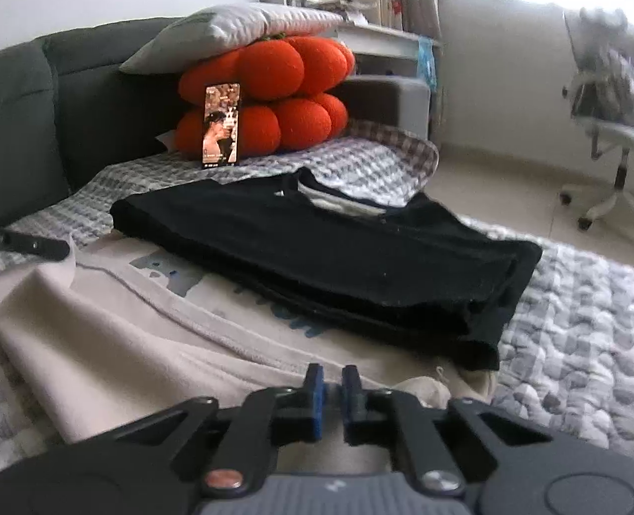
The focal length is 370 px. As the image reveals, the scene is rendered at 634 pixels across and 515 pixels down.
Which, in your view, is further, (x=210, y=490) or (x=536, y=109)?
(x=536, y=109)

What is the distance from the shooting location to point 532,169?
6.095 feet

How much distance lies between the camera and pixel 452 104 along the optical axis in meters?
2.020

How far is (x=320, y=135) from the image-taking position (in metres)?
0.687

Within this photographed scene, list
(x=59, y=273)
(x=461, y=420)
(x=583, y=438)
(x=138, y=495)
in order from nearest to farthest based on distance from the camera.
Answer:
(x=138, y=495), (x=461, y=420), (x=583, y=438), (x=59, y=273)

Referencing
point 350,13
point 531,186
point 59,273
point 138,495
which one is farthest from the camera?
point 531,186

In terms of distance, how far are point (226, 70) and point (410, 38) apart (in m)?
1.300

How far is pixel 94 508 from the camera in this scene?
4.0cm

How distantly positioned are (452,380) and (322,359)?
6.5cm

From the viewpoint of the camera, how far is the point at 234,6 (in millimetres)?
580

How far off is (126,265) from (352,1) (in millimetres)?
2098

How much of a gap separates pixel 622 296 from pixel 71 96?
1.016 m

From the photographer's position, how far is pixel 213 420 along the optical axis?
7.8 centimetres

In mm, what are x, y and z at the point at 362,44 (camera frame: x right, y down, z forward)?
(172, -870, 1312)

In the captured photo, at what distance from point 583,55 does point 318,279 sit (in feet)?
5.794

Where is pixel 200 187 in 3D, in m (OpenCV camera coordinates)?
(-0.133, -0.081, 0.403)

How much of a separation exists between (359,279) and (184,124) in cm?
63.0

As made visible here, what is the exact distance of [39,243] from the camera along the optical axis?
0.268m

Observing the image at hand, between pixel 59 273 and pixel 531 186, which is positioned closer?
pixel 59 273

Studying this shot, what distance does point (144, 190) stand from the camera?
530 millimetres

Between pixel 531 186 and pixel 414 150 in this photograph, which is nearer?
pixel 414 150

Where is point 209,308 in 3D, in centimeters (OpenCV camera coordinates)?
(-7.0, 3.3, 23.2)

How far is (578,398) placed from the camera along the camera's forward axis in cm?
14.2
